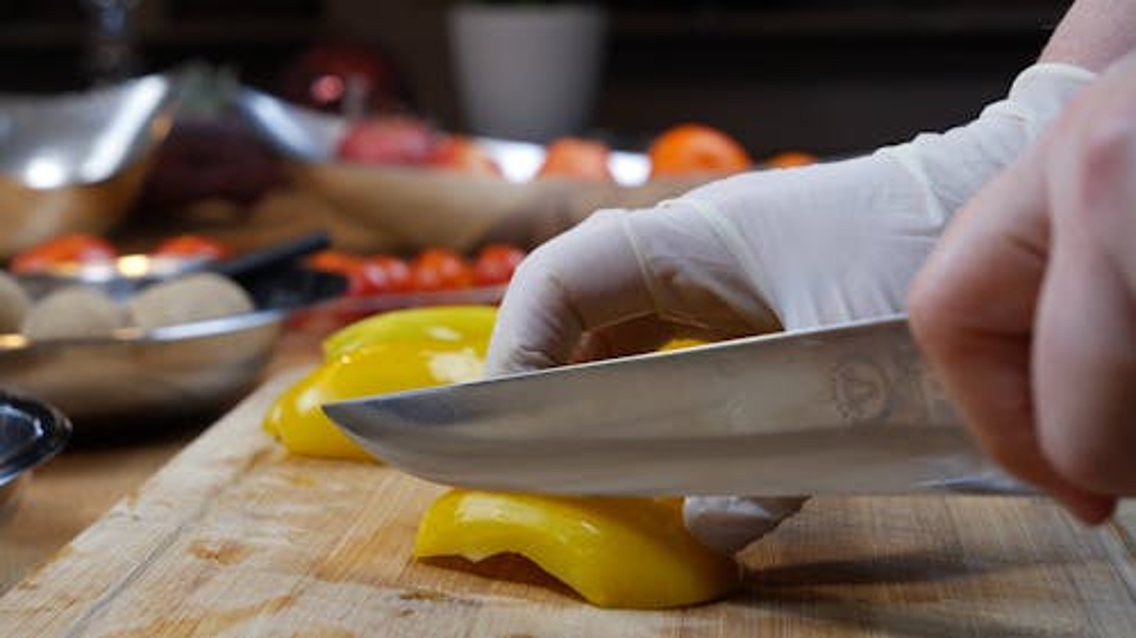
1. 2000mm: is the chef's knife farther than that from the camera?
no
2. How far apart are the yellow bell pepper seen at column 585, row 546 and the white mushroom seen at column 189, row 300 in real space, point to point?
Estimated: 284mm.
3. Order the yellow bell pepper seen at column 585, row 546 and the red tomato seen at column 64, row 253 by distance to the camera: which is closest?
I'd say the yellow bell pepper.
